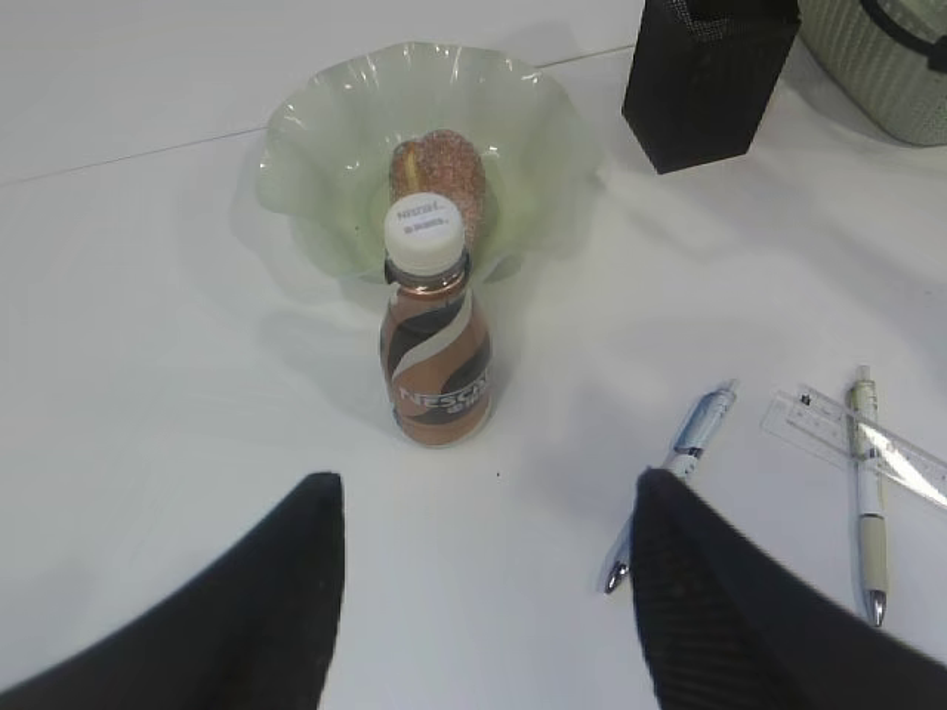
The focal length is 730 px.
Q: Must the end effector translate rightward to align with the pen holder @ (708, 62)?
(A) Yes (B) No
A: A
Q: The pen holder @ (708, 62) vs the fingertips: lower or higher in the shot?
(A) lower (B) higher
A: B
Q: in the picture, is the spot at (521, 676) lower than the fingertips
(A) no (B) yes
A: B
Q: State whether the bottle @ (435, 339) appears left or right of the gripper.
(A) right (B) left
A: B
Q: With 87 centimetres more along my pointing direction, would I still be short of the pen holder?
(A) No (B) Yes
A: A
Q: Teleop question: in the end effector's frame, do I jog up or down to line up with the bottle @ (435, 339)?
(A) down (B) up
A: A
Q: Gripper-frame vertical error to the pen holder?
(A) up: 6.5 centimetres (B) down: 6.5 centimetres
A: A
